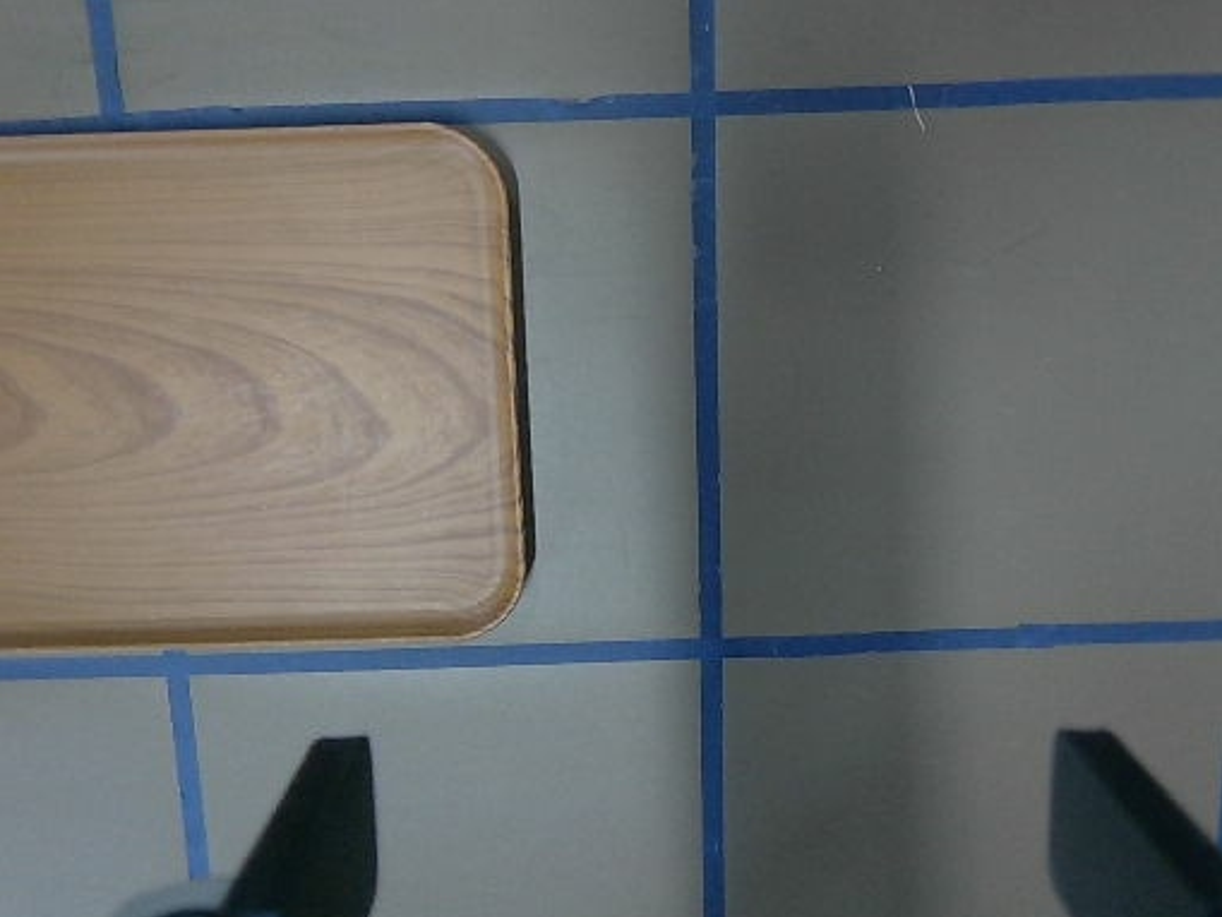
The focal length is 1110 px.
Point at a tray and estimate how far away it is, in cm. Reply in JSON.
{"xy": [183, 382], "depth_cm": 47.4}
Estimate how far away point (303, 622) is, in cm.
49.5
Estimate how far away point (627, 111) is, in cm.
45.4
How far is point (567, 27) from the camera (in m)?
0.448
